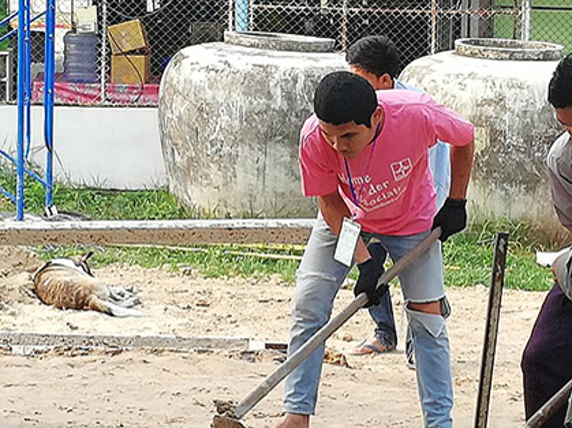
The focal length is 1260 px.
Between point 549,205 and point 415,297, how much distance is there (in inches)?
216

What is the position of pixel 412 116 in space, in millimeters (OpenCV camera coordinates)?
(480, -369, 4748)

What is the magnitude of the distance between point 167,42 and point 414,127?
35.4ft

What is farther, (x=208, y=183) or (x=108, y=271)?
(x=208, y=183)

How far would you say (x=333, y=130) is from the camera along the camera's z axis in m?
4.49

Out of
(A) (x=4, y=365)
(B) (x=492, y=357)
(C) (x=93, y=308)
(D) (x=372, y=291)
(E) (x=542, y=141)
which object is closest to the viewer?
(B) (x=492, y=357)

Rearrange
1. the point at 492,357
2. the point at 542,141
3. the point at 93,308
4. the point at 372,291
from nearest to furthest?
the point at 492,357, the point at 372,291, the point at 93,308, the point at 542,141

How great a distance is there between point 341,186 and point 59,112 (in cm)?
795

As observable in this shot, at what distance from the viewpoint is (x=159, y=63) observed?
15083 mm

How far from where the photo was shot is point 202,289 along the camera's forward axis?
340 inches

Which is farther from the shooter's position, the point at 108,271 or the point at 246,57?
the point at 246,57

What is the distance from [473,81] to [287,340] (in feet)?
12.6

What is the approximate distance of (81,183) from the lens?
12.3 meters

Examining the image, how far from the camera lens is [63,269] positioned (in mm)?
8424

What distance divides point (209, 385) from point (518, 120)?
4747 mm

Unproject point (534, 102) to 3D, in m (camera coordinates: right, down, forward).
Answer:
(1.98, -0.89, 9.99)

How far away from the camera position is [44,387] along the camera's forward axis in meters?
5.99

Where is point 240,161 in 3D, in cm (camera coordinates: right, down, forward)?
(-38, -44, 1061)

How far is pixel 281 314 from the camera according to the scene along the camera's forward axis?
7957 mm

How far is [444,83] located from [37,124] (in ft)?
14.3

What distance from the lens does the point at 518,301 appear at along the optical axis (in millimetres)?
8489

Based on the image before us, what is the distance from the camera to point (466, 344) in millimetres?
7249

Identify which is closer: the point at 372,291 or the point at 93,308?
the point at 372,291
